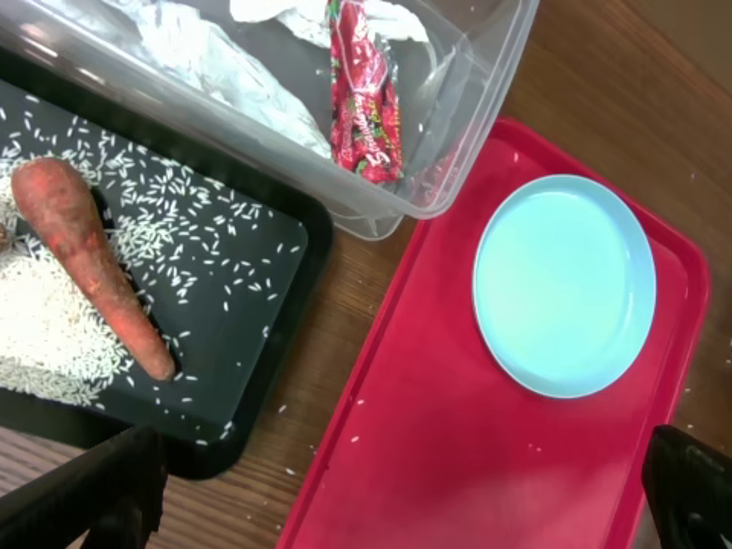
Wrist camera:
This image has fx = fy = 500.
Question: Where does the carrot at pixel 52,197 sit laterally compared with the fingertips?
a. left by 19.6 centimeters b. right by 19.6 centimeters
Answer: a

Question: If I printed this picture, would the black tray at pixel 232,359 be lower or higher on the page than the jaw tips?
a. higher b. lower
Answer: a

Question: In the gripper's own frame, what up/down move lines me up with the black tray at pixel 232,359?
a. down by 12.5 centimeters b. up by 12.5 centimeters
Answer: a

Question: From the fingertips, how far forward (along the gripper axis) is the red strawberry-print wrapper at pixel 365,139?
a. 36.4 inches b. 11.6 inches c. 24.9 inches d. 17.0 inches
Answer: b

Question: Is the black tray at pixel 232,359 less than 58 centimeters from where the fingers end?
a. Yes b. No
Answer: a

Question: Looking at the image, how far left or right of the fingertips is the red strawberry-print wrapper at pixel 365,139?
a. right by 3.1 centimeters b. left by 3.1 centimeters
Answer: b

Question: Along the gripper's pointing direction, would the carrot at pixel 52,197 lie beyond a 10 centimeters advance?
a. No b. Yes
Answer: b

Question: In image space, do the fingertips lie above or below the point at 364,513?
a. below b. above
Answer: b

